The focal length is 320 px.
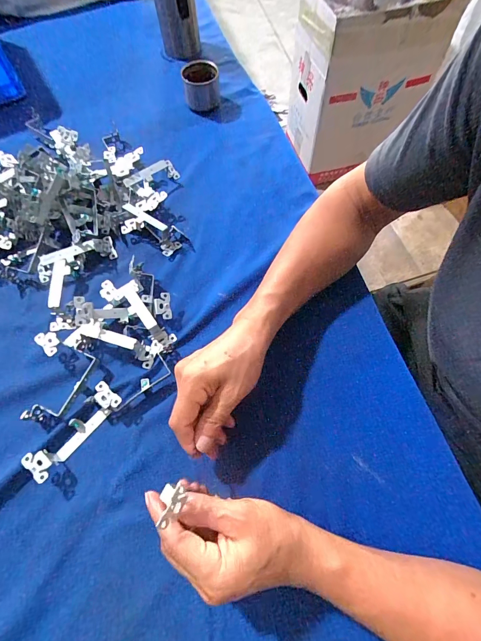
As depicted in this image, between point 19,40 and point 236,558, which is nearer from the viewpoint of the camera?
point 236,558

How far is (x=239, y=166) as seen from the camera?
0.520m

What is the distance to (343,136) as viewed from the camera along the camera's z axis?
3.581 ft

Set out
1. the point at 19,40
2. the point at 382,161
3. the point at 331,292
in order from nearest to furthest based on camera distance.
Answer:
the point at 382,161 < the point at 331,292 < the point at 19,40

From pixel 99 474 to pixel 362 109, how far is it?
3.937 ft

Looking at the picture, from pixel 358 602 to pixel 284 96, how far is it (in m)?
1.933

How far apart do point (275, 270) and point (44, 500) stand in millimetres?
344

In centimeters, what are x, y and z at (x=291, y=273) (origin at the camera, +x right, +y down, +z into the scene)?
(5.8, -5.4, 36.2)

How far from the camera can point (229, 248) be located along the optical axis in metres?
0.456

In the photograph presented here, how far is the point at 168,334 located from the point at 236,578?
0.253m

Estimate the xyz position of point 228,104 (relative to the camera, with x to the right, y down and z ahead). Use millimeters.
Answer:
(-21, -381, 567)

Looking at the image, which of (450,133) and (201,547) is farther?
(450,133)

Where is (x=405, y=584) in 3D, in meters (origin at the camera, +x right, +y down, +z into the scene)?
(0.131, 0.210, 0.256)

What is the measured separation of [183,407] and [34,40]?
758 millimetres

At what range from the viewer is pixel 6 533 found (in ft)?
1.034

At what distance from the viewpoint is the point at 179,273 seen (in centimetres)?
43.7

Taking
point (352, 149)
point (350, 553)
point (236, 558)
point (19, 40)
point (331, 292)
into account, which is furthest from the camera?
point (352, 149)

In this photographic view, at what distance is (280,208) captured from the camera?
480 mm

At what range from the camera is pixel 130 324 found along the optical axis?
1.293 feet

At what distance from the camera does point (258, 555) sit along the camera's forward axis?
24.1cm

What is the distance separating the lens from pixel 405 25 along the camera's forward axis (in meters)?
0.825

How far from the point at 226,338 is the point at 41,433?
0.758ft

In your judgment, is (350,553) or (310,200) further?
(310,200)
